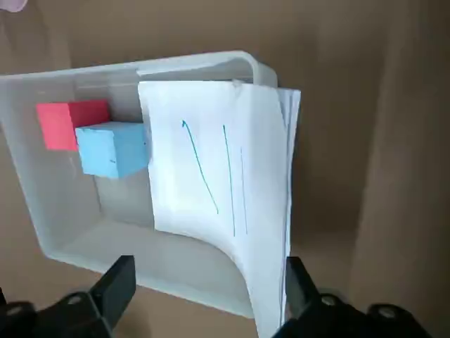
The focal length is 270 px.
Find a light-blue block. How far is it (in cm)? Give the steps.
Location: (113, 151)
Opposite edges: (80, 155), (145, 145)
Size in the image = √((145 − 80)² + (155 − 145)²) = 66 px
Physical size ≈ 8.1 cm
Distance from the camera = focal length × physical size ÷ size in the image = 270 × 8.1 ÷ 66 = 33.1 cm
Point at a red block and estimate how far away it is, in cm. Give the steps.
Location: (60, 117)
Opposite edges: (72, 102), (75, 150)
Size in the image = √((75 − 72)² + (150 − 102)²) = 48 px
Physical size ≈ 5.9 cm
Distance from the camera = focal length × physical size ÷ size in the image = 270 × 5.9 ÷ 48 = 33.2 cm
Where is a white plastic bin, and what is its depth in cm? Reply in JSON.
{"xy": [91, 220], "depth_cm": 44.5}
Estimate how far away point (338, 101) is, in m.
0.266
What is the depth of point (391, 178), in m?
0.269
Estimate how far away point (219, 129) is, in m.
0.324
